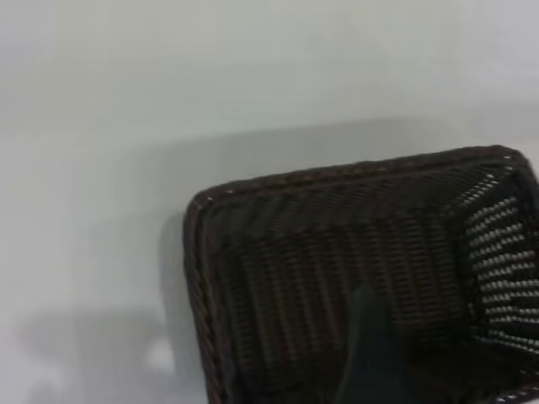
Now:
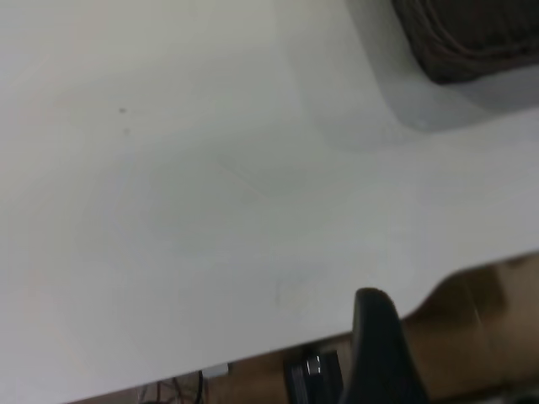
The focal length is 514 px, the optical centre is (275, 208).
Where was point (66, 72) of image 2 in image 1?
out of view
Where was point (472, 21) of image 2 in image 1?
[282, 332]
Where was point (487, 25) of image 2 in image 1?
[295, 339]
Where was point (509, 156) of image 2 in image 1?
out of view
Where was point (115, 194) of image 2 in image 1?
out of view
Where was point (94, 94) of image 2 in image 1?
out of view
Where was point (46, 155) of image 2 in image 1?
out of view
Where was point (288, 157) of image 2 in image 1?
out of view
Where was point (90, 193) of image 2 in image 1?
out of view
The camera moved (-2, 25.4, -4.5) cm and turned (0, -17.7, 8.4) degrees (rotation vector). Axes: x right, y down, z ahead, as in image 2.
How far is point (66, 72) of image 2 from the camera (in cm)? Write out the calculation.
Match in image 1: out of view, so can't triangulate
Depth by eye ≈ 47.9 cm
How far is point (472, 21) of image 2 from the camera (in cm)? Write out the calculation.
Match in image 1: (282, 332)
Lens distortion: small
Without the rotation = (282, 332) rotated by (0, 17.7, -8.4) degrees = (466, 325)
Parallax in y = 325 - 21 = 304 px
Pixels from centre = 325 - 208 = 117 px
Depth = (focal length · move down - pixels from centre · move ahead) / parallax = (514 · 25.4 - 117 · (-4.5)) / 304 = (13055.6 - (-526.5)) / 304 = 13582.1 / 304 = 44.7 cm
